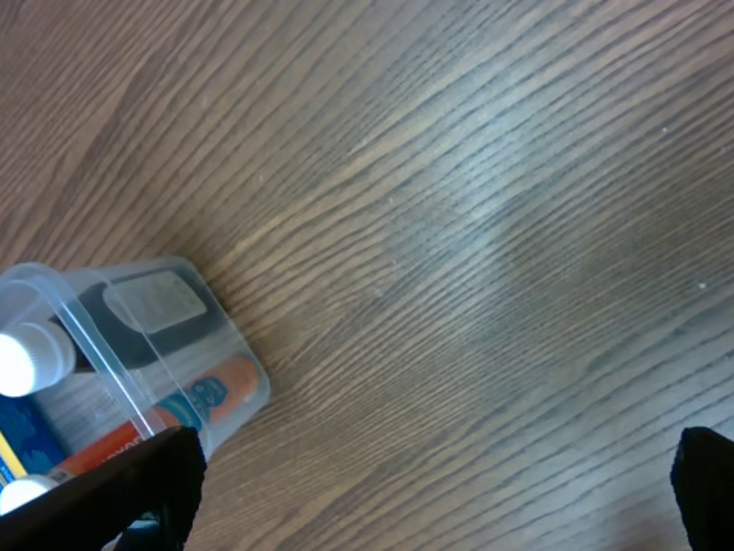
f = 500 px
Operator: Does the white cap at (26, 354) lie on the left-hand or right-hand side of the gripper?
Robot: Left.
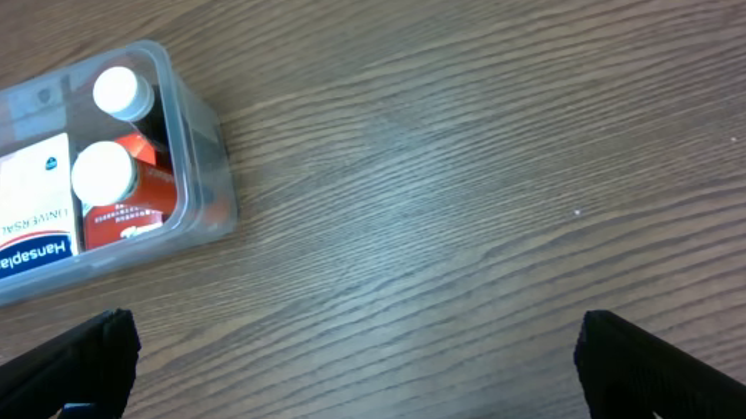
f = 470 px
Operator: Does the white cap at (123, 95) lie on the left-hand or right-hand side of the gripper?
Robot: Left.
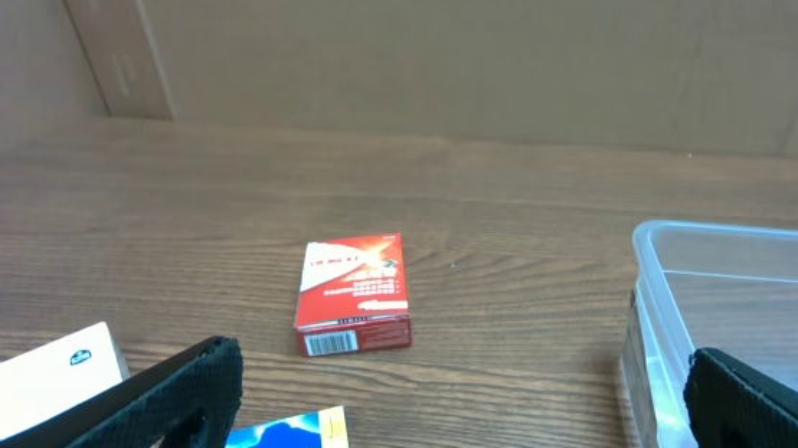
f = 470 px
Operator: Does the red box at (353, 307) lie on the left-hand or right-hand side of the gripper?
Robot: Left.
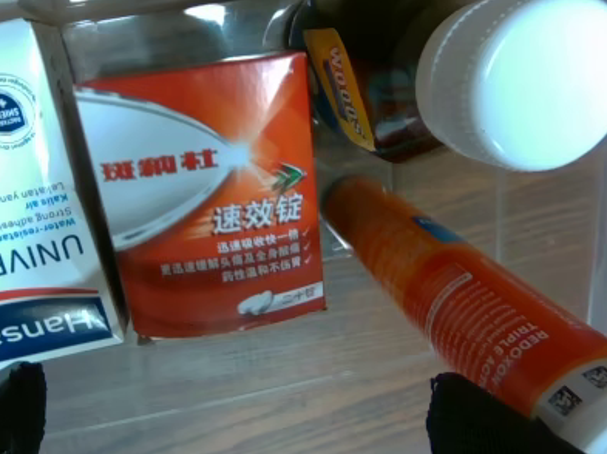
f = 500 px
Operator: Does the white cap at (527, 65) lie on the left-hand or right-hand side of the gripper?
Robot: Right.
